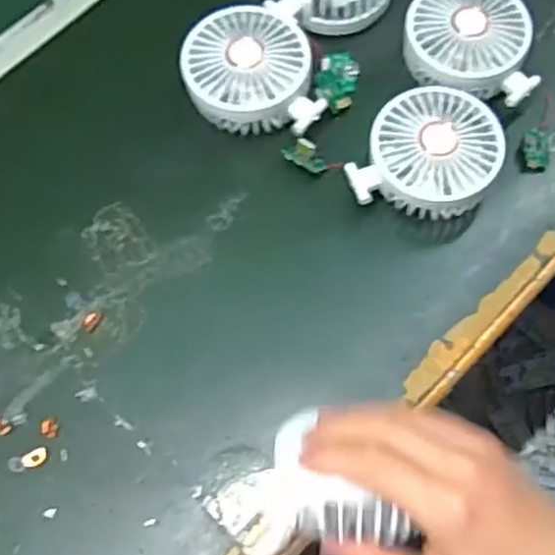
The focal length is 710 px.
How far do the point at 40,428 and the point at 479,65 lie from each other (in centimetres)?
38.1

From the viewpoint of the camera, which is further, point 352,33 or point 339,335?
point 352,33

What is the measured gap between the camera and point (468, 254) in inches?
19.24

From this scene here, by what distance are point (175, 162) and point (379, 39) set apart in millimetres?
181

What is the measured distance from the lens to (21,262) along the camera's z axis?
513 mm

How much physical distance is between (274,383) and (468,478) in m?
0.179

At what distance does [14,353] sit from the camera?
1.601 ft

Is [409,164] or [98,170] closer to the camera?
[409,164]

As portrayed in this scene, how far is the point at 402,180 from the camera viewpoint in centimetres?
47.2

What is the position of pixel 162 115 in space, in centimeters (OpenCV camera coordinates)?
(-8.3, -11.9, 54.7)

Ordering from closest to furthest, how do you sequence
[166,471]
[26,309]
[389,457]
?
1. [389,457]
2. [166,471]
3. [26,309]

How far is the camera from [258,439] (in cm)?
45.1

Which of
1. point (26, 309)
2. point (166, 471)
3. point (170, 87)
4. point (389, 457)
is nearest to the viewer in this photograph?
point (389, 457)

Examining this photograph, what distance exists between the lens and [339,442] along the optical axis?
1.093ft

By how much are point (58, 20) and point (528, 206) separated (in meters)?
0.393

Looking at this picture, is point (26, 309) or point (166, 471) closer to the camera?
point (166, 471)

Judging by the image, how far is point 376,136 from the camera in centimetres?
48.3

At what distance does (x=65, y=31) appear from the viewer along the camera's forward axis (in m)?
0.591

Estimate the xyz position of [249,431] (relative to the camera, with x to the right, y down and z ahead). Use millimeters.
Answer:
(-17, 99, 454)

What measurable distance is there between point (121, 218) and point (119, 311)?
0.070 meters

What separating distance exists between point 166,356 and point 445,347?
185mm

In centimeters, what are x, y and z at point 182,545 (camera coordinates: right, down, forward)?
(-5.7, 16.4, 43.2)

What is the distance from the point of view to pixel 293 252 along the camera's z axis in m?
0.503
